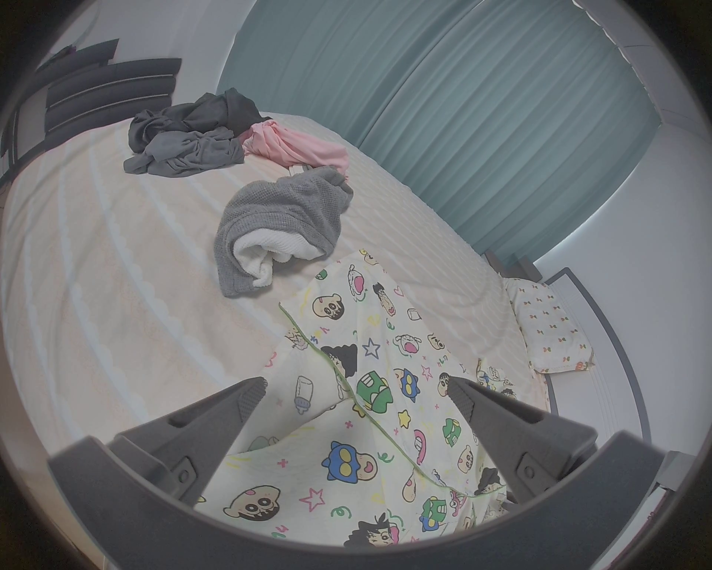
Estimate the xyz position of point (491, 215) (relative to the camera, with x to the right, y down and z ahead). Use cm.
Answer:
(102.0, -51.4, 119.7)

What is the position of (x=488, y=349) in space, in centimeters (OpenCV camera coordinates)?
(36.9, 17.9, 44.6)

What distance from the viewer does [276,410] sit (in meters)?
0.154

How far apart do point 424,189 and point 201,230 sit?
4.648 feet

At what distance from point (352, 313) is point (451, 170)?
1.368 metres

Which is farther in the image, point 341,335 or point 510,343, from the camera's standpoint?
point 510,343

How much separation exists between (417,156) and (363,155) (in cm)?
45.3

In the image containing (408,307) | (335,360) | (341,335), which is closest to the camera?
(335,360)

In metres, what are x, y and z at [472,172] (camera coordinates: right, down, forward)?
(0.816, -0.770, 1.078)

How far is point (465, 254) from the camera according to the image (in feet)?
2.886

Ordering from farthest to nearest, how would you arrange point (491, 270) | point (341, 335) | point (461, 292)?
1. point (491, 270)
2. point (461, 292)
3. point (341, 335)

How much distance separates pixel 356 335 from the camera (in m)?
0.246

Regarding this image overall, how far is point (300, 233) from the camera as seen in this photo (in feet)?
0.726

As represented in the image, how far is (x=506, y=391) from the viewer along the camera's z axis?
0.381 metres

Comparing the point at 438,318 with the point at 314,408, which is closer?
the point at 314,408

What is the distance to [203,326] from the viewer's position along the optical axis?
162mm

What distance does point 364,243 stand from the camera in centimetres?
40.7

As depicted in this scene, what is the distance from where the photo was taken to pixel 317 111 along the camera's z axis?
1.137m

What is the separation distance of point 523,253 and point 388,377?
70.36 inches

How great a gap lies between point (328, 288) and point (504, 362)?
0.570m

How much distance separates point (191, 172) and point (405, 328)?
0.475m

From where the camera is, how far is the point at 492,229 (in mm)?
1268

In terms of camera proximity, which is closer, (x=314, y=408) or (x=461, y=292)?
(x=314, y=408)
